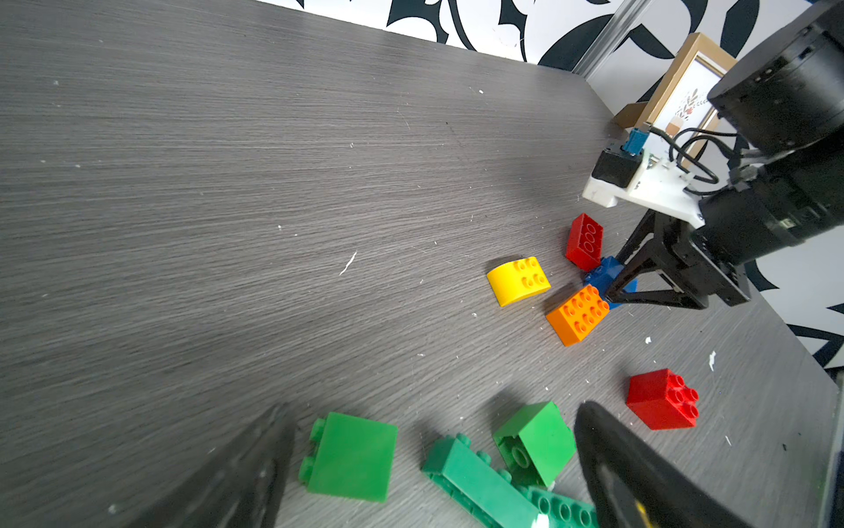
The planar move that aligns the end effector with the long green brick @ (475, 480) is 2.6 cm right and 9.2 cm down.
Measured against the claw, the green square brick @ (352, 456) lies left.
